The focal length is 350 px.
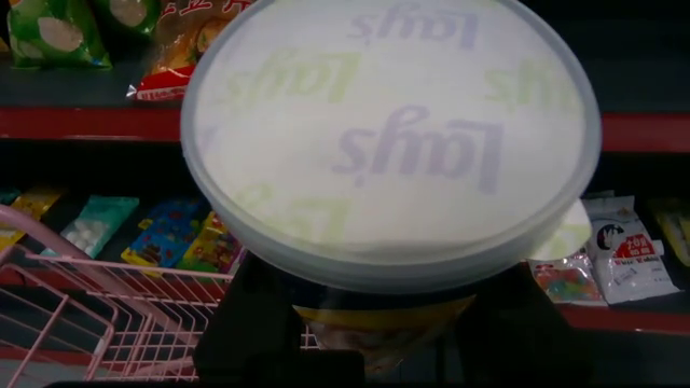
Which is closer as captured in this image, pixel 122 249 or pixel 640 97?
pixel 640 97

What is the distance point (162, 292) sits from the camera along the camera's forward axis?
21.88 inches

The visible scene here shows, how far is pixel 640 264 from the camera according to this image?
675 mm

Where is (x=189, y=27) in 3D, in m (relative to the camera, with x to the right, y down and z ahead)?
(-0.193, -0.212, 0.437)

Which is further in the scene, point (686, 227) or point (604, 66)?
point (686, 227)

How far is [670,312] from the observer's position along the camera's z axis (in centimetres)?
64.1

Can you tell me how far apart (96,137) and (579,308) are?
82.9 centimetres

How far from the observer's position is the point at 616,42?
49.8 cm

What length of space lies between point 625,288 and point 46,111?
982mm

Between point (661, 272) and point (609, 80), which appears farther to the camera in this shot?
point (661, 272)

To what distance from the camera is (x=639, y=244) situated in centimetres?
69.3

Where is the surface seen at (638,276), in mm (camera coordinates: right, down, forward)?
(563, 152, 665)

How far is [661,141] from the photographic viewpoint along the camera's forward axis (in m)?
0.365

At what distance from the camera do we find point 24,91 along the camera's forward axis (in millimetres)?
496

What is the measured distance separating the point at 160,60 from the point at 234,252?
1.384ft

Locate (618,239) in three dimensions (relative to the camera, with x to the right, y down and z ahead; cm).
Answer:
(55.1, 8.6, 69.9)

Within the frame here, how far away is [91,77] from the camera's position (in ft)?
1.685

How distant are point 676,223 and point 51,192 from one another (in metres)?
1.491

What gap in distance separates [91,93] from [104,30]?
0.606 ft

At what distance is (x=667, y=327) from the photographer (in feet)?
2.120

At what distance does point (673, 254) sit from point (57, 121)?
1075 mm
